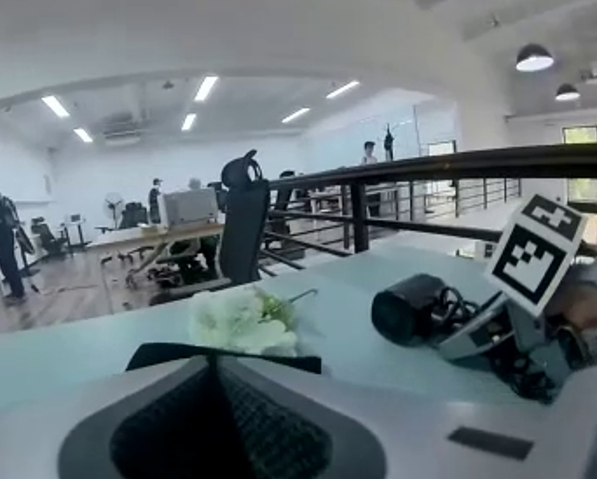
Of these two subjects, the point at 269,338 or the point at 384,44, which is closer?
the point at 269,338

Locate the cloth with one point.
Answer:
[173,355]

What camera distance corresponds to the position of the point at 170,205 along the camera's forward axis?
1.73m

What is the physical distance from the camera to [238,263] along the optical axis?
121.6 centimetres

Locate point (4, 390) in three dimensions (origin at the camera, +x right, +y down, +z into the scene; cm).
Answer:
(-38.2, 22.7, 18.5)

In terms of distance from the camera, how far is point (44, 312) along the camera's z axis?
1855 mm

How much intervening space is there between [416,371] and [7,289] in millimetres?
4539

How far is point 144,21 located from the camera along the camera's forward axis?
5.297 feet

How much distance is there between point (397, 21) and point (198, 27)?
9.431 feet

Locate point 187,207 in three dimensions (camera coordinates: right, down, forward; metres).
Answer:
(-0.807, -0.243, 1.809)

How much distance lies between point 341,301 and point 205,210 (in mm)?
1627

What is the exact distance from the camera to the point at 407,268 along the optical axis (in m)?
0.65

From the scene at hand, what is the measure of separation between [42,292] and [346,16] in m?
5.24

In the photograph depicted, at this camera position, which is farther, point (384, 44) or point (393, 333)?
point (384, 44)

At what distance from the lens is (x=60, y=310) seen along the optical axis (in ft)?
6.32

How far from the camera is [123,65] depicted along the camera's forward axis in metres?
1.60

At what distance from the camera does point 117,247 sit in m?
1.45

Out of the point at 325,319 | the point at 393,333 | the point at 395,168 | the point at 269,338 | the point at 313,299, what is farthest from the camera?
the point at 395,168
